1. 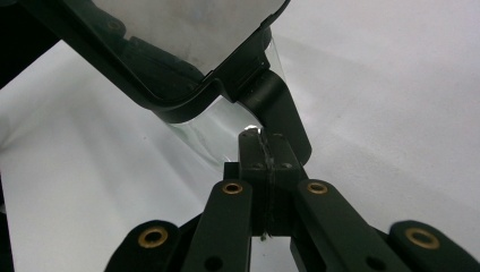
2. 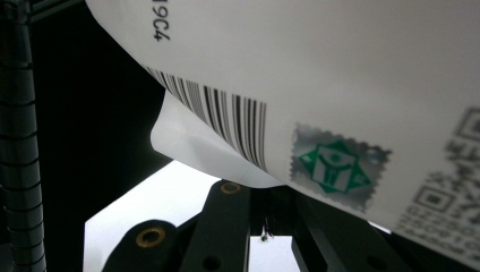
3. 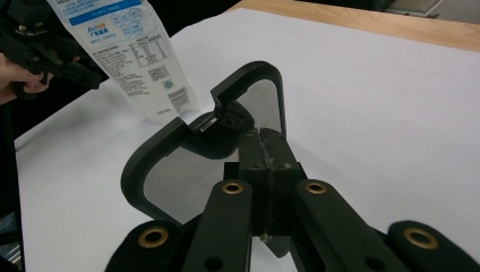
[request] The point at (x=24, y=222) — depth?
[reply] About 29.9 cm
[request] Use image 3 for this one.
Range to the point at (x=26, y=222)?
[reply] About 29.8 cm
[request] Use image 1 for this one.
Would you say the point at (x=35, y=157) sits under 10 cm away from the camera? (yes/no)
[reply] No
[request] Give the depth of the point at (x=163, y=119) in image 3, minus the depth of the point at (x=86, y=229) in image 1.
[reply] 14.5 cm
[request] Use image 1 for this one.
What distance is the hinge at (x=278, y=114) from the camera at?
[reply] About 9.2 cm
